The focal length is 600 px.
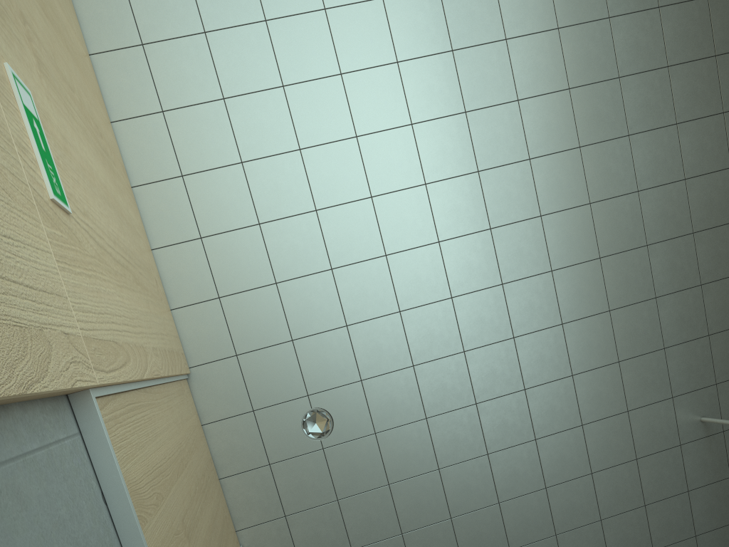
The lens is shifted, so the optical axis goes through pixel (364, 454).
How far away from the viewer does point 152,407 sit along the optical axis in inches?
82.8

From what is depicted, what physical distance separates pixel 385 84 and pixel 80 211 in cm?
228

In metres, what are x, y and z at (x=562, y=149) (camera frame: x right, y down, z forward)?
(1.16, -1.79, 3.54)

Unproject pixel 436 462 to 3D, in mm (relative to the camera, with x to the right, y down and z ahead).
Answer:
(435, 48, 3679)

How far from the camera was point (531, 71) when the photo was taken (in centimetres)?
344

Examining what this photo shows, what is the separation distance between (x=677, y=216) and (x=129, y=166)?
320 cm

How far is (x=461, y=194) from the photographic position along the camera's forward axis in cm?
347

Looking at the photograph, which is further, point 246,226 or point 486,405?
point 486,405

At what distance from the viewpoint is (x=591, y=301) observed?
146 inches

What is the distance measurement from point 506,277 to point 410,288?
593 millimetres

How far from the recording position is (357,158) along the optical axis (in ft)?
11.0

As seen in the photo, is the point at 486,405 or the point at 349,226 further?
the point at 486,405

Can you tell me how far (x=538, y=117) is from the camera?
137 inches

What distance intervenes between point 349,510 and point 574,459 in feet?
4.82

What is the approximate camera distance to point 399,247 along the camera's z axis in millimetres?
3454

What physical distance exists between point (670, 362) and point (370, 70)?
98.7 inches

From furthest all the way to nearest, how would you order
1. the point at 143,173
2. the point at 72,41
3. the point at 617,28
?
the point at 617,28 → the point at 143,173 → the point at 72,41

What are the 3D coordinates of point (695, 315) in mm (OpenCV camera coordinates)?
(2107, -886, 3845)

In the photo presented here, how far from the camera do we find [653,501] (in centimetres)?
399

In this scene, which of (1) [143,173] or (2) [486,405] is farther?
(2) [486,405]

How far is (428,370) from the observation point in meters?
3.59

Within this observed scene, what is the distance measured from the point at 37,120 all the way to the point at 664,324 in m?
3.56

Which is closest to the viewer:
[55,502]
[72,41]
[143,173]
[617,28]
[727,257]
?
[55,502]
